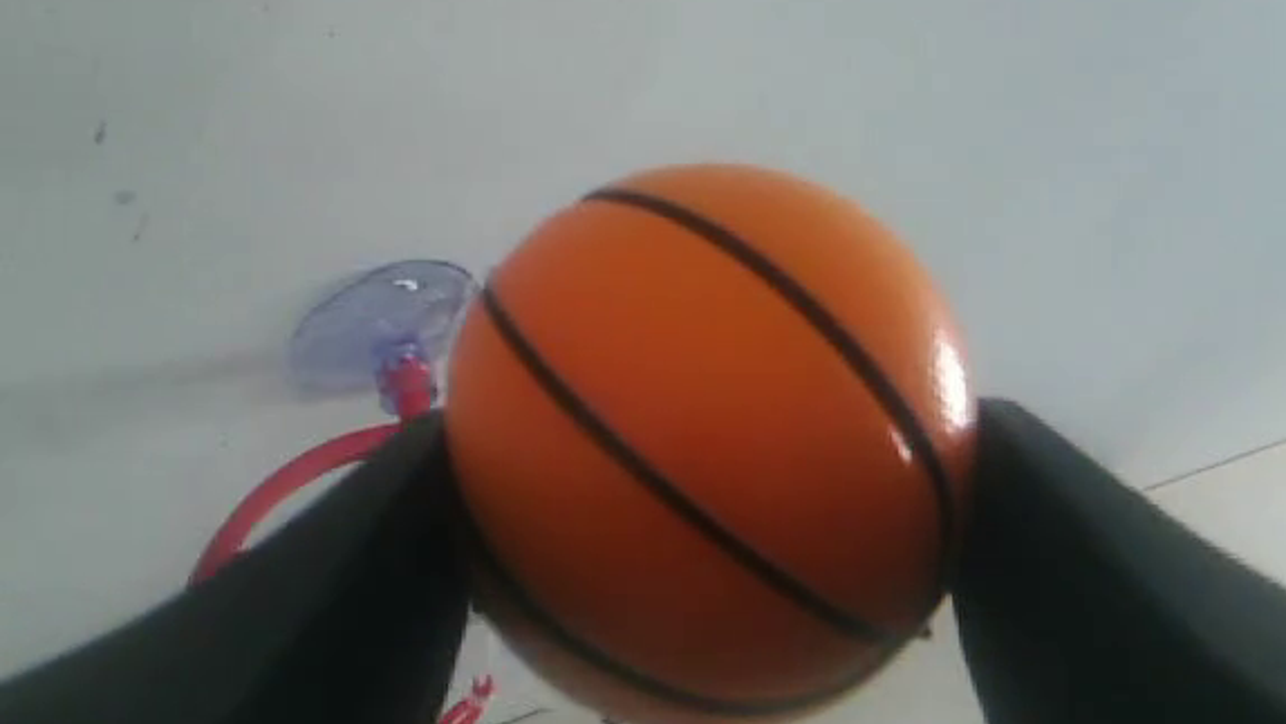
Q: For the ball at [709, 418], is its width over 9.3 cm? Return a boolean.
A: False
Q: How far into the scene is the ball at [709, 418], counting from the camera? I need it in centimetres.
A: 10.0 cm.
